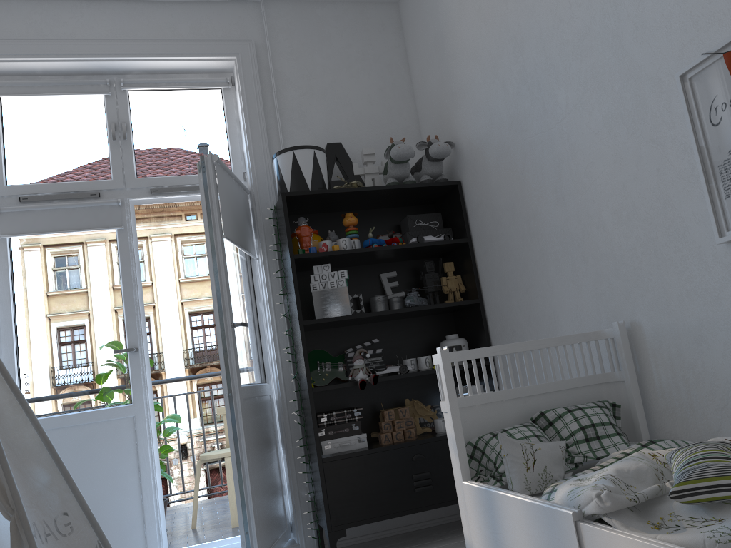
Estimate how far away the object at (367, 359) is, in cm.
314.6
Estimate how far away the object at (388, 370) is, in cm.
301.1
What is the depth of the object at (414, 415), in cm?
310.5
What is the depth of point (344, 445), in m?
2.928
